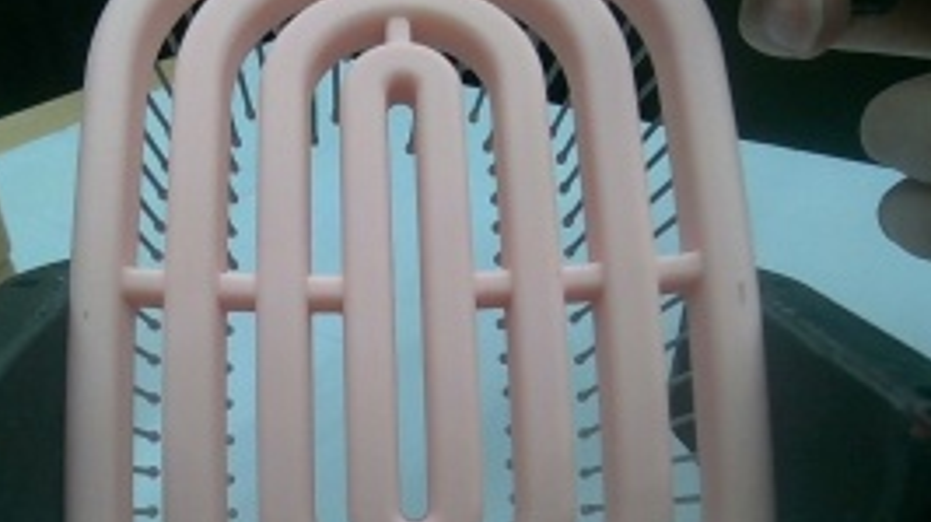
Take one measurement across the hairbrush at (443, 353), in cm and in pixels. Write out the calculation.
Actual size ≈ 6.8 cm
Edges: (71, 353), (761, 353)
Size in pixels = 761 − 71 = 690 px
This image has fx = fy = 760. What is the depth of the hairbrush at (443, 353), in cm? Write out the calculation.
Distance from the camera = focal length × actual size ÷ size in pixels = 760 × 6.8 ÷ 690 = 7.5 cm
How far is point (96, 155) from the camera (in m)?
0.08
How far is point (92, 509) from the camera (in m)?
0.07
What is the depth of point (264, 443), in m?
0.08
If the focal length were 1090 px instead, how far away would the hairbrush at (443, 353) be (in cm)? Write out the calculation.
Distance from the camera = focal length × actual size ÷ size in pixels = 1090 × 6.8 ÷ 690 = 10.7 cm
